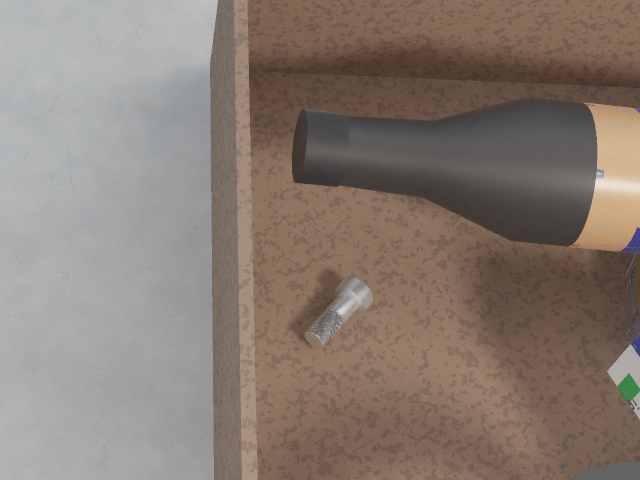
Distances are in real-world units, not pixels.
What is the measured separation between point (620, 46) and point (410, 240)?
0.442 ft

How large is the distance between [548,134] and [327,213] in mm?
126

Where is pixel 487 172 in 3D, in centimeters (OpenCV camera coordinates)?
(6.7, -2.7, 87.3)

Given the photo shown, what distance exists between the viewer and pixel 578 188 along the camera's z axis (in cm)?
87.3

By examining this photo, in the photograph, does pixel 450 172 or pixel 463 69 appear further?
pixel 463 69

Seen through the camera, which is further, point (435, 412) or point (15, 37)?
point (15, 37)

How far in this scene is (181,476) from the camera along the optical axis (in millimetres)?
885

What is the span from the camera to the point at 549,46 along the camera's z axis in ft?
3.236

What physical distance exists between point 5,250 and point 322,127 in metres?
0.157

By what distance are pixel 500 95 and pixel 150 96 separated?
0.528 ft

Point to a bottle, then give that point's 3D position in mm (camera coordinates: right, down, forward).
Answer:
(494, 167), at (70, -29, 872)

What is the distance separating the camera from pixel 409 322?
0.933 meters

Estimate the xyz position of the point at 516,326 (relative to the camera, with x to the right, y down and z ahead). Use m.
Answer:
(0.085, 0.037, 0.938)

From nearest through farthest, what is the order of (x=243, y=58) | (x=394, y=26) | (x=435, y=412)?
(x=243, y=58)
(x=435, y=412)
(x=394, y=26)

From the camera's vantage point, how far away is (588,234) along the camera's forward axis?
2.909ft

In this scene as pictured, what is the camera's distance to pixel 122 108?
38.53 inches

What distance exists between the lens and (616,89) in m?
1.014

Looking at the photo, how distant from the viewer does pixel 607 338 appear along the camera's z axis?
940 mm
